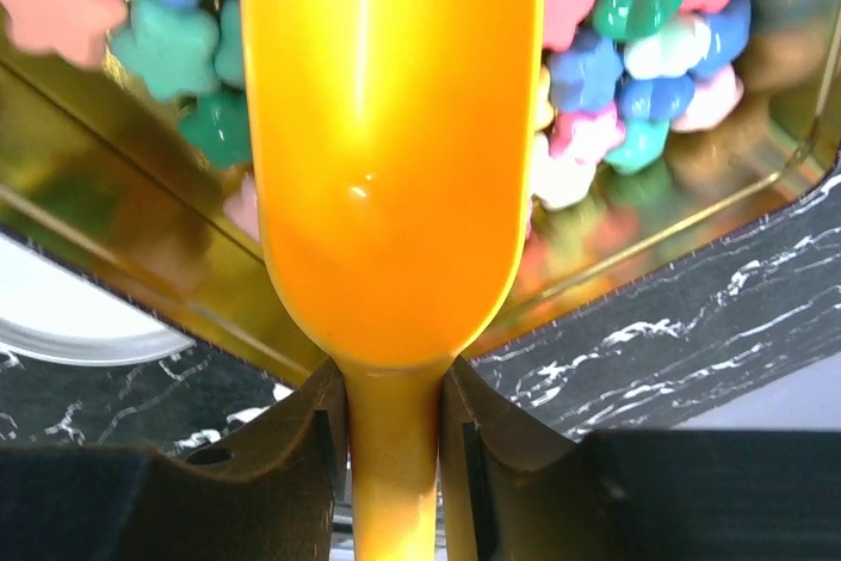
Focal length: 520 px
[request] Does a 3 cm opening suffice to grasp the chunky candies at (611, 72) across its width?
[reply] Yep
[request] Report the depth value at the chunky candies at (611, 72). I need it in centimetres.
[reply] About 14.1 cm
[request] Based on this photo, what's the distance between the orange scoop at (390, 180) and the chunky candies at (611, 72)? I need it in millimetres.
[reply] About 69 mm
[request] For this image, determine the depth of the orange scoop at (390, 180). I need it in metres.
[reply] About 0.130 m
